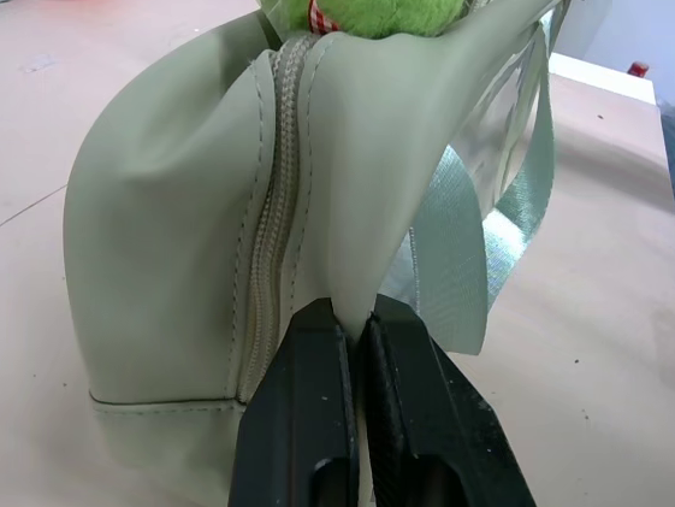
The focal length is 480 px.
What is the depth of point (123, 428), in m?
0.122
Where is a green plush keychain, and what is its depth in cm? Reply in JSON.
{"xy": [372, 17], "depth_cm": 9.3}
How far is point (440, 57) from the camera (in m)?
0.095
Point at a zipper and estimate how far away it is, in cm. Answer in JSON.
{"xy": [271, 240], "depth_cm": 10.4}
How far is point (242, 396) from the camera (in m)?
0.121
